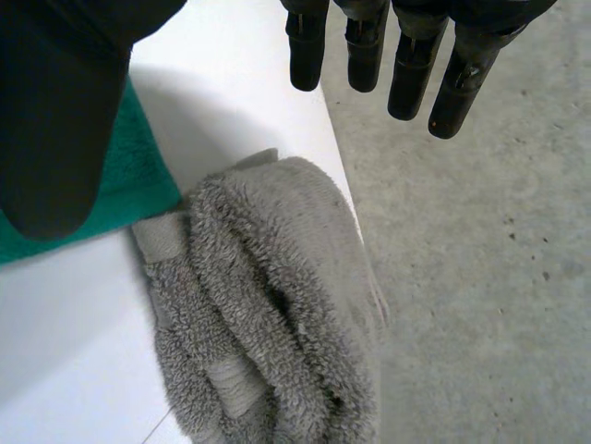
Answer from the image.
What distance is the spot at x=61, y=284 from the camera at?
A) 6.0 cm
B) 13.0 cm
Answer: B) 13.0 cm
Depth check: which is nearer the camera, the spot at x=405, y=160 or the spot at x=289, y=117?
A) the spot at x=405, y=160
B) the spot at x=289, y=117
Answer: B) the spot at x=289, y=117
Okay, how far behind the spot at x=223, y=268 does the spot at x=556, y=332 sit?
A) 38.4 cm
B) 19.6 cm
Answer: A) 38.4 cm
Give the depth of the spot at x=367, y=233 relative to the camera.
A) 26.5 cm
B) 57.9 cm
Answer: B) 57.9 cm
